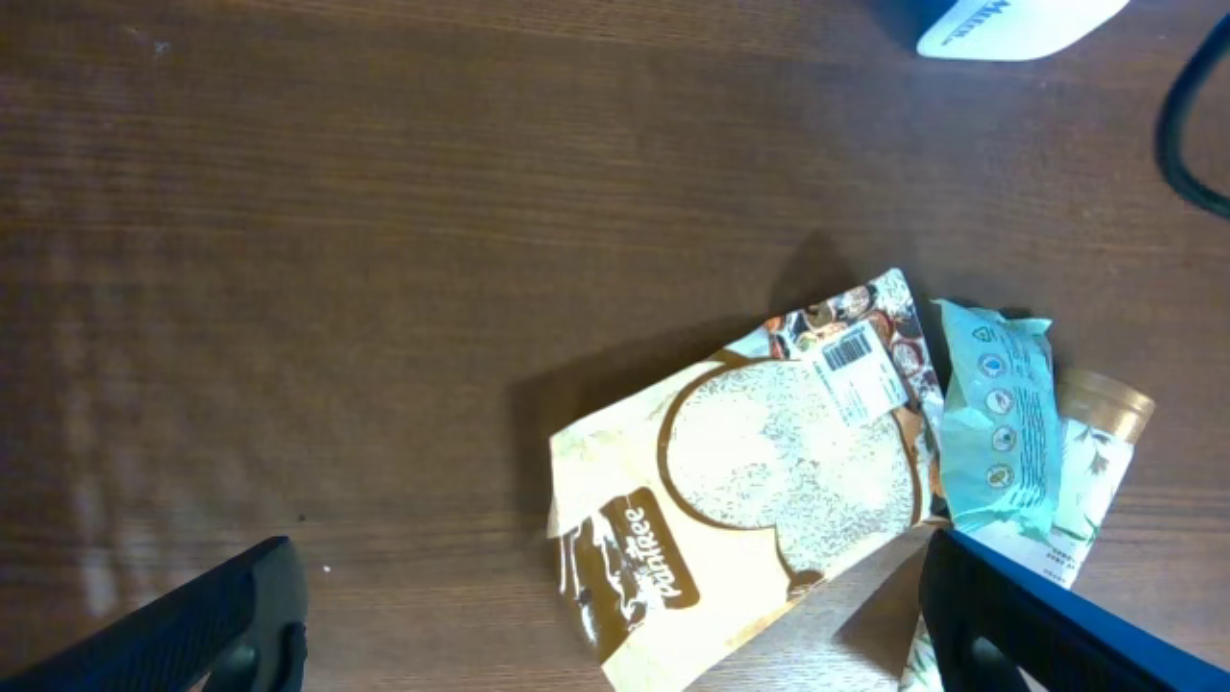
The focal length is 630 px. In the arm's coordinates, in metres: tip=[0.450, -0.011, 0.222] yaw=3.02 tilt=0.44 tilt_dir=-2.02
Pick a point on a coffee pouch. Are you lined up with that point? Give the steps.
Coffee pouch: at (748, 479)
Spot straight below the gripper: (546, 395)
Offset right in the picture ~ 0.105 m
Offset up in the picture ~ -0.043 m
Picture right, in the arm's axes = (cos(yaw), sin(yaw)) = (cos(3.02), sin(3.02)) = (-0.993, 0.121)
Picture up, in the arm's axes = (-sin(yaw), cos(yaw)) = (-0.121, -0.993)
Move = offset right * picture right + offset up * picture up = 0.105 * (-0.993, 0.121) + (-0.043) * (-0.121, -0.993) = (-0.099, 0.055) m
New position = tip + move = (0.450, -0.011) + (-0.099, 0.055) = (0.351, 0.044) m
Length of the move = sqrt((-0.099)**2 + 0.055**2) = 0.113 m
Lined up (within 0.02 m)? 0.113 >= 0.02, so no
